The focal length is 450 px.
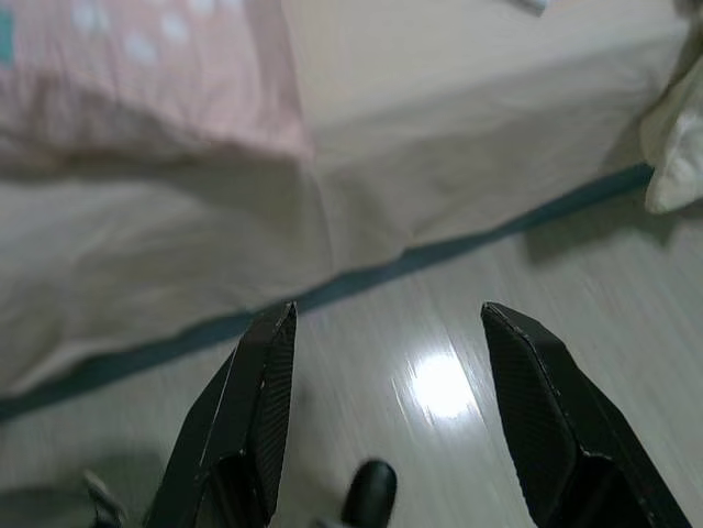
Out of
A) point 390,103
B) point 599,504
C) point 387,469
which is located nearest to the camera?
point 599,504

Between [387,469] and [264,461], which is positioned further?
[387,469]

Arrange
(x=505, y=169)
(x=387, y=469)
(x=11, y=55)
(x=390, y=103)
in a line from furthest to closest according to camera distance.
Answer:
(x=387, y=469), (x=505, y=169), (x=390, y=103), (x=11, y=55)

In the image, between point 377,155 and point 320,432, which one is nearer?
point 377,155

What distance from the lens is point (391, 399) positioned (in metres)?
0.695

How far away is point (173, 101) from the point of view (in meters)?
0.274

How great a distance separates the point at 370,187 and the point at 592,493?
1.171 feet

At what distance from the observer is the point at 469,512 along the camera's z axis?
644 millimetres

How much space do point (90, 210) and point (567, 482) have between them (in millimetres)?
393

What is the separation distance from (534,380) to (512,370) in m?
0.012

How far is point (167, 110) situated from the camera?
277 mm

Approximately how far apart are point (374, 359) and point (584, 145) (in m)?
0.434

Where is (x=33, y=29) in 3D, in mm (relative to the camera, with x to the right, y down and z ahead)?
(-183, -131, 250)

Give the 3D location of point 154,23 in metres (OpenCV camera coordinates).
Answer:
(-0.114, -0.135, 0.250)

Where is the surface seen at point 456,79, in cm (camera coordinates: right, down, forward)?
(8.8, -14.7, 36.1)

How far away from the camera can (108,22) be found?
24.8 centimetres

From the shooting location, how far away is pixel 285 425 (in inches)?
3.66

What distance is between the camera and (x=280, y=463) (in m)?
0.087

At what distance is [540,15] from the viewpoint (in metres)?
0.369

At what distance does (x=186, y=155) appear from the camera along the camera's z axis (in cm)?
34.1

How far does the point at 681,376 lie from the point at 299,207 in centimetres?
63.3

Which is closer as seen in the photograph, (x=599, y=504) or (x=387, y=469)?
(x=599, y=504)

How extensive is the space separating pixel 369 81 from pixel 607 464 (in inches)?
13.73
